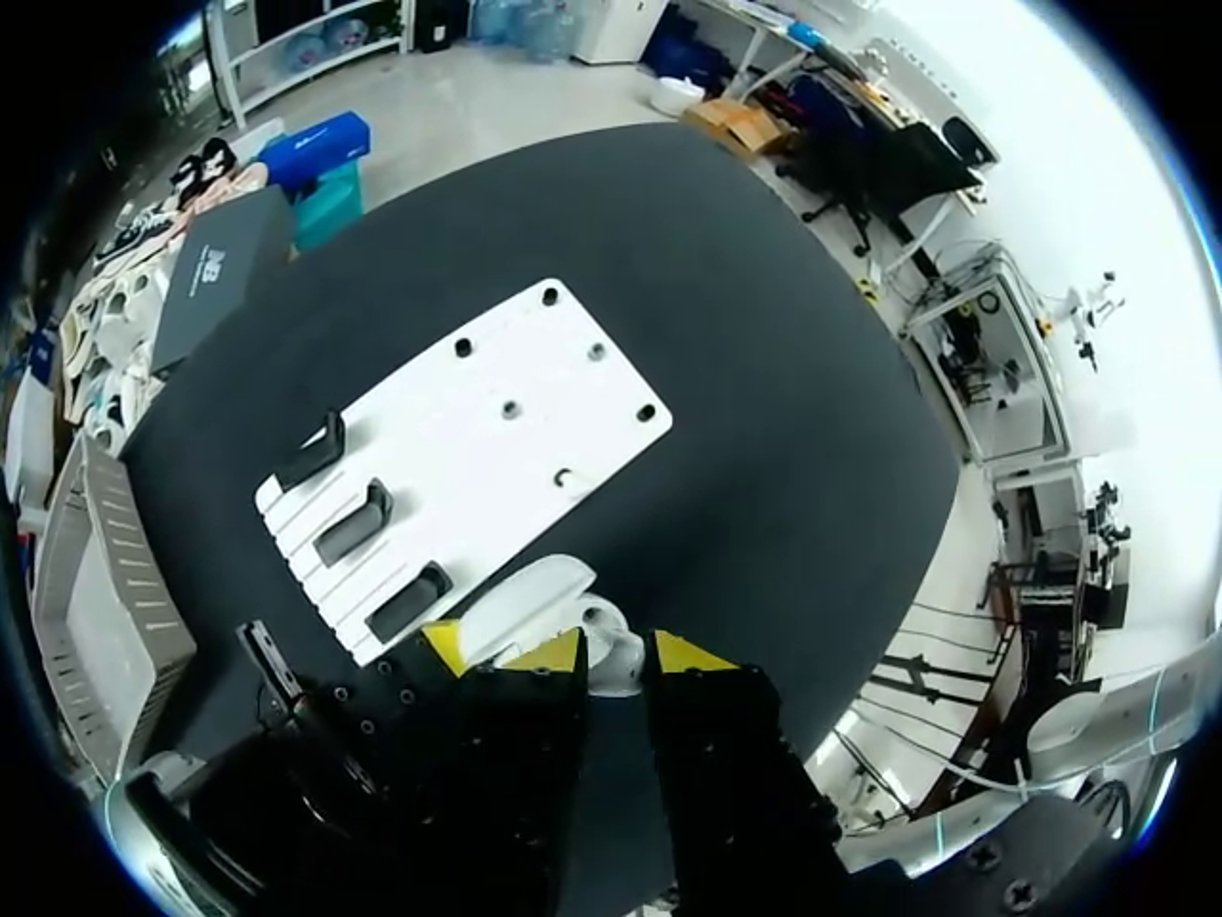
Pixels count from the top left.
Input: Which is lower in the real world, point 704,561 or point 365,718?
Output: point 704,561
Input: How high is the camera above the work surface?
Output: 284 mm
